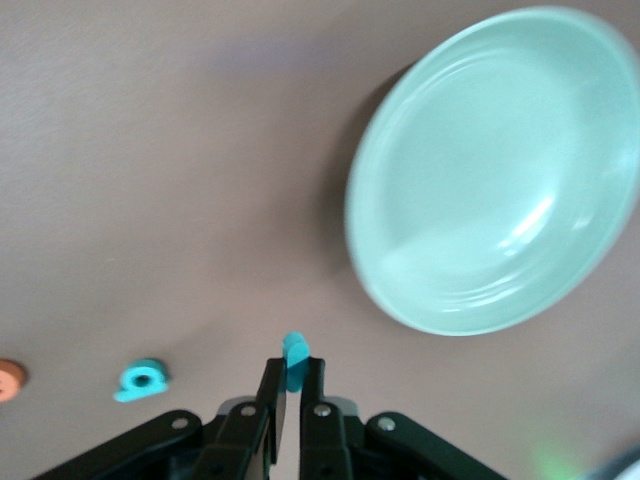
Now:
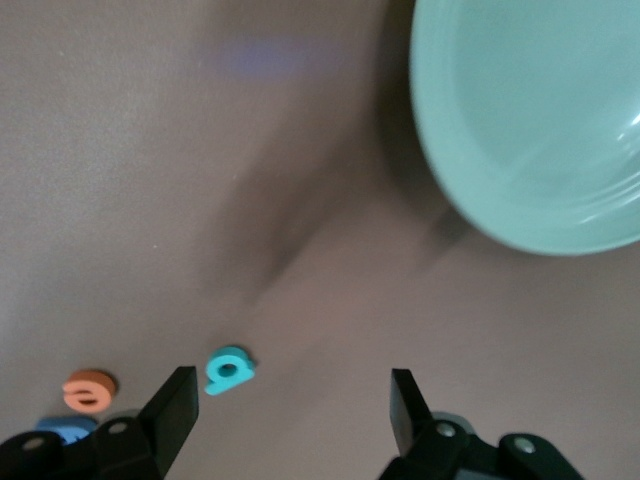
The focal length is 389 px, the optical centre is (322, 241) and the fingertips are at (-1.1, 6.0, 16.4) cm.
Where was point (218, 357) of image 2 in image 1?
[136, 368]
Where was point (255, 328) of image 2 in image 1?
[178, 346]
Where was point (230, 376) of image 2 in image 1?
[142, 387]
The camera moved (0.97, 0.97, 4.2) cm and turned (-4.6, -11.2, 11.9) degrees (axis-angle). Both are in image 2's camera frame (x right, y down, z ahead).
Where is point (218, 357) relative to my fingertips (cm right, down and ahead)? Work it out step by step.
Same point in image 1: (136, 368)
Lens distortion: small
Corrected for the turn = (136, 368) rotated by (4.6, 11.2, -11.9) degrees = (249, 352)
Shift in x = 249 - 218 = 31 px
Pixels from centre = 249 - 322 = -73 px
Depth = (focal length · move right - pixels from centre · move ahead) / shift = (389 · 0.97 - (-73) · 4.2) / 31 = (377.33 - (-306.6)) / 31 = 683.93 / 31 = 22.1 cm
Right of the camera = (x - centre x) · depth / focal length = (218 - 322) · 22.1 / 389 = -5.9 cm
Down from the camera = (y - centre y) · depth / focal length = (357 - 241) · 22.1 / 389 = 6.6 cm
From the fingertips = (right, down, depth) - fingertips = (-5.9, 6.6, 22.1) - (-1.1, 6.0, 16.4) = (-4.8, 0.6, 5.7) cm
If I closed now, would that point be between the fingertips? no
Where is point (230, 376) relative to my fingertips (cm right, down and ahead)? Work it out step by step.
Same point in image 1: (142, 387)
Lens distortion: small
Corrected for the turn = (142, 387) rotated by (4.6, 11.2, -11.9) degrees = (258, 368)
Shift in x = 258 - 230 = 28 px
Pixels from centre = 258 - 322 = -64 px
Depth = (focal length · move right - pixels from centre · move ahead) / shift = (389 · 0.97 - (-64) · 4.2) / 28 = (377.33 - (-268.8)) / 28 = 646.13 / 28 = 23.1 cm
Right of the camera = (x - centre x) · depth / focal length = (230 - 322) · 23.1 / 389 = -5.5 cm
Down from the camera = (y - centre y) · depth / focal length = (376 - 241) · 23.1 / 389 = 8.0 cm
From the fingertips = (right, down, depth) - fingertips = (-5.5, 8.0, 23.1) - (-1.1, 6.0, 16.4) = (-4.4, 2.0, 6.7) cm
If I closed now, would that point be between the fingertips? no
